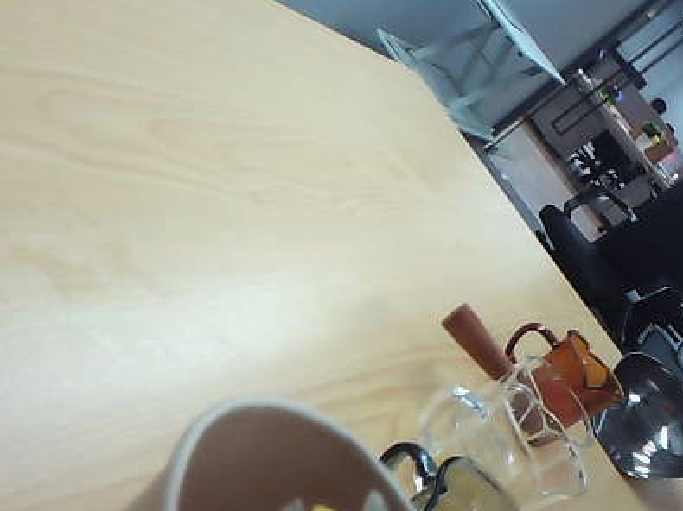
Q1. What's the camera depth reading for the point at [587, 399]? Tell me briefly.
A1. The estimated depth of the point at [587, 399] from the camera is 496 millimeters.

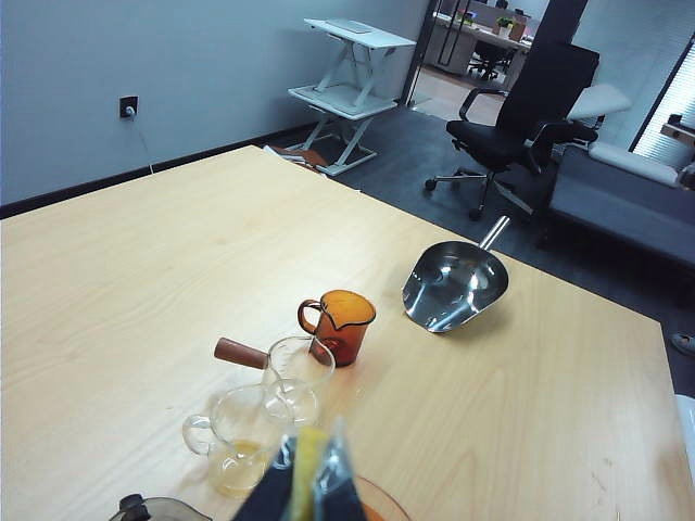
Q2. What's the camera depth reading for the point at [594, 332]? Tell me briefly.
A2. The estimated depth of the point at [594, 332] from the camera is 716 millimeters.

